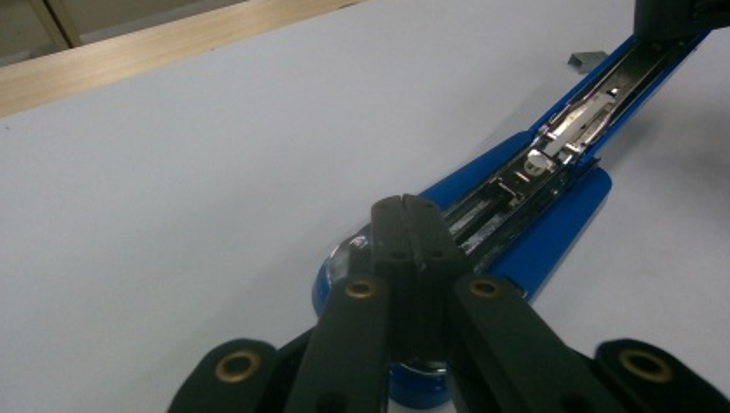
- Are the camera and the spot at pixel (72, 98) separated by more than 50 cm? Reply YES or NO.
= NO
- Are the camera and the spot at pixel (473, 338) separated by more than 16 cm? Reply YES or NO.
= NO
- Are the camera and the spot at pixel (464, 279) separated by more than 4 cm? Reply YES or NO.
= YES
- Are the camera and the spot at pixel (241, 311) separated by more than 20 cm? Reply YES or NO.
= NO
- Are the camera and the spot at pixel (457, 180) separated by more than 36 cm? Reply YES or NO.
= NO
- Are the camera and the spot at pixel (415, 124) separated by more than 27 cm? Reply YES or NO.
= NO
